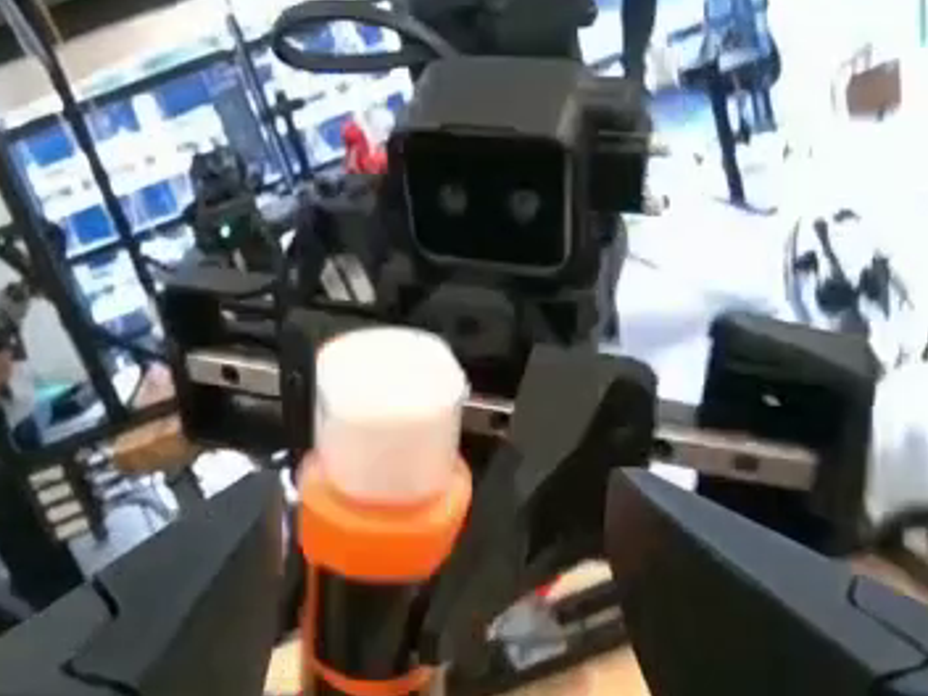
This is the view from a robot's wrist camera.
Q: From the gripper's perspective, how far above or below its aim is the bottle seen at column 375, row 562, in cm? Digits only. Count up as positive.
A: -3.0
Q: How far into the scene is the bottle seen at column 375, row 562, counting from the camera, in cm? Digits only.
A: 15.1
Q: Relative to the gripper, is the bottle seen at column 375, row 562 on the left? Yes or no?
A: Yes.
